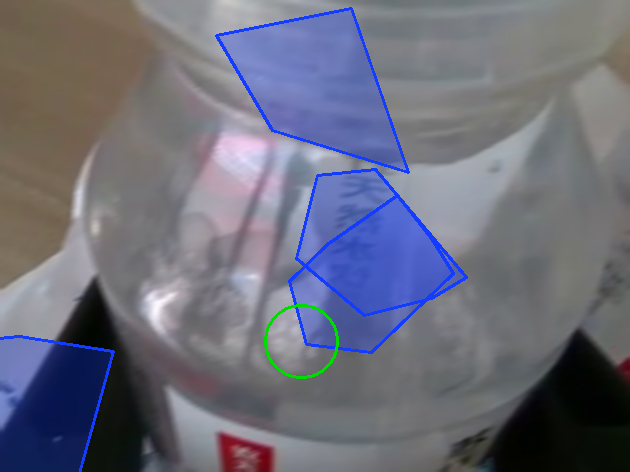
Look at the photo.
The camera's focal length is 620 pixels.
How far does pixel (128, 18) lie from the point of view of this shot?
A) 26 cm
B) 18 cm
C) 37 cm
C
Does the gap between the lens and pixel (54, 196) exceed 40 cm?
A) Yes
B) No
B
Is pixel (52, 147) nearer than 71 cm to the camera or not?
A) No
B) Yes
B
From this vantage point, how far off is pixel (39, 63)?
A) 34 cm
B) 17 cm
A
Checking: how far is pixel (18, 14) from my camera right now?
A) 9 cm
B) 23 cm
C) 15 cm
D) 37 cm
D
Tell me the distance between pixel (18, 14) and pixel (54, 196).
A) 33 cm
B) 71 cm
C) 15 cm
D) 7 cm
C
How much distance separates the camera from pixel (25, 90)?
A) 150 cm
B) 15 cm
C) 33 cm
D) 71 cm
C
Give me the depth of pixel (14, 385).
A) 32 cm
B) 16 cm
B
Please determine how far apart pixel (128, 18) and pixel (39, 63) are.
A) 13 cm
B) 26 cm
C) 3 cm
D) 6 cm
D
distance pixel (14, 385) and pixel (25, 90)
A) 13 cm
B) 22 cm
B
